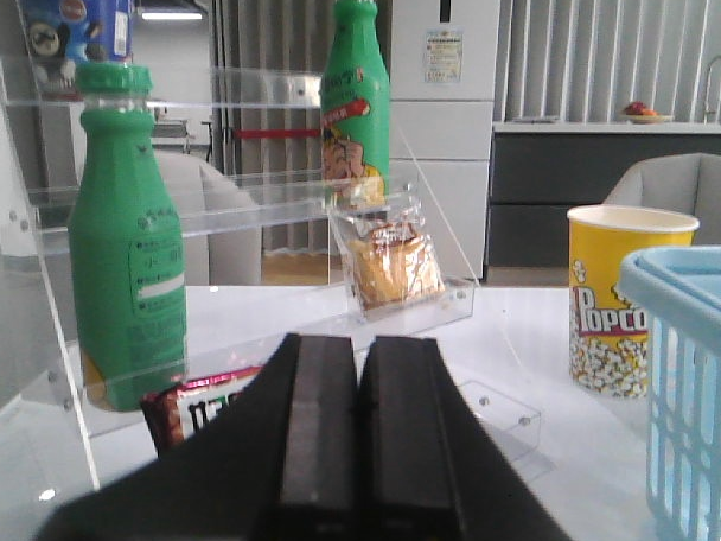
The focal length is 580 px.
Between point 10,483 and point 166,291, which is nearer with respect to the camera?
point 166,291

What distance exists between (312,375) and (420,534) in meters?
0.034

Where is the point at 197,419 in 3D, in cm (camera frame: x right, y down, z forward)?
(-9.3, 8.5, 33.8)

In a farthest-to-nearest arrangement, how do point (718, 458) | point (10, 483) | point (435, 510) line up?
point (10, 483) > point (718, 458) > point (435, 510)

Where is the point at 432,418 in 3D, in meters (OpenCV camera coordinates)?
(0.011, 0.022, 0.088)

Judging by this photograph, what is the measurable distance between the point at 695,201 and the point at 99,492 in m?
1.869

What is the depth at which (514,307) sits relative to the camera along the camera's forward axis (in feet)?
2.820

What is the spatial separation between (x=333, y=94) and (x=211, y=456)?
0.483 meters

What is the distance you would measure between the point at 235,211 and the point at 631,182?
1.504 metres

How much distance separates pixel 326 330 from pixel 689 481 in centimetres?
25.4

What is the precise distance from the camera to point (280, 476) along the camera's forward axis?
75 mm

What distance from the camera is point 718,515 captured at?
0.336m

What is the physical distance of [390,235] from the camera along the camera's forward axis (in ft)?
1.688

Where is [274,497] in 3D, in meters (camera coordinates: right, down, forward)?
(-0.010, 0.027, 0.071)

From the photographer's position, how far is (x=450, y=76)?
3200 millimetres

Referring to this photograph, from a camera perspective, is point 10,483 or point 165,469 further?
point 10,483

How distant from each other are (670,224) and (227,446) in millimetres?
611

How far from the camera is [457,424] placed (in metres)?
0.087

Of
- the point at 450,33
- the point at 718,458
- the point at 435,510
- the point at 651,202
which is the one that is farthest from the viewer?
the point at 450,33

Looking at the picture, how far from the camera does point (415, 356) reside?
10.5 cm

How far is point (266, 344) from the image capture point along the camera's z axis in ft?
1.371

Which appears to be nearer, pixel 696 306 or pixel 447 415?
pixel 447 415

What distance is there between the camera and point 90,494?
6.8 cm
